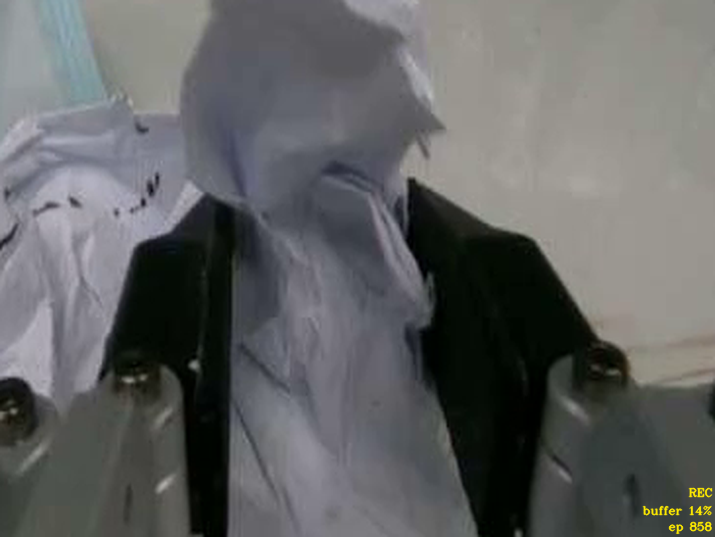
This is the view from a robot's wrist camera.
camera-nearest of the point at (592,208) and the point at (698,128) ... The point at (592,208)
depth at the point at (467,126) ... 20 centimetres
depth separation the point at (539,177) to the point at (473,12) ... 5 centimetres
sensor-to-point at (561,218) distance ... 18 centimetres
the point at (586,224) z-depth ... 18 centimetres
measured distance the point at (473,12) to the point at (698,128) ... 8 centimetres
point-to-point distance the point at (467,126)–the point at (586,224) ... 4 centimetres
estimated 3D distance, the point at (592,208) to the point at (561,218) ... 1 centimetre
